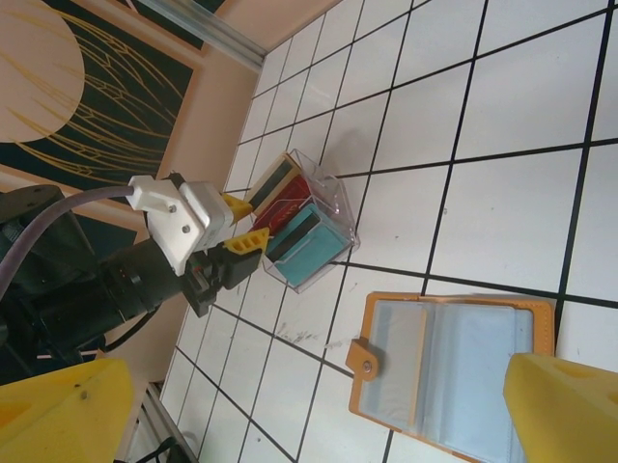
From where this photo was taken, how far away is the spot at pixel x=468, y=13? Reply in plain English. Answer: The camera is 357 mm from the spot at pixel x=468, y=13.
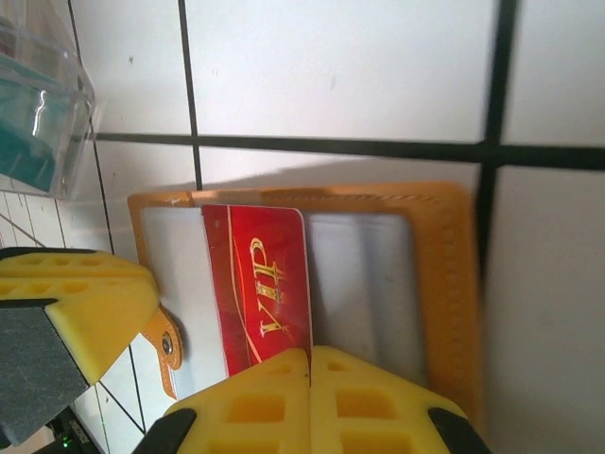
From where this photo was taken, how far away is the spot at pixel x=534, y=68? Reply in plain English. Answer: The camera is 61 mm from the spot at pixel x=534, y=68.
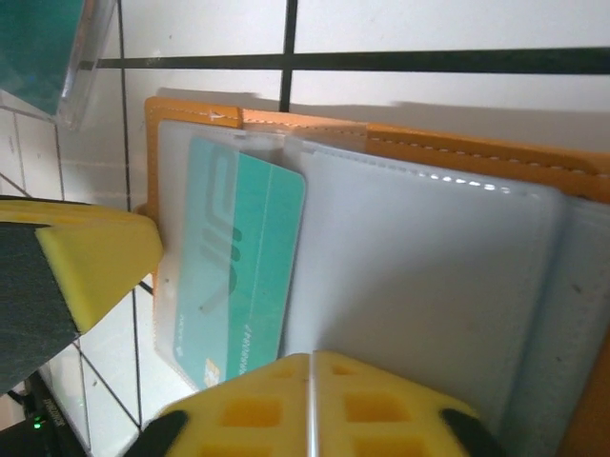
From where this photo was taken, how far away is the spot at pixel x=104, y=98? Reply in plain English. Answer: The camera is 177 mm from the spot at pixel x=104, y=98.
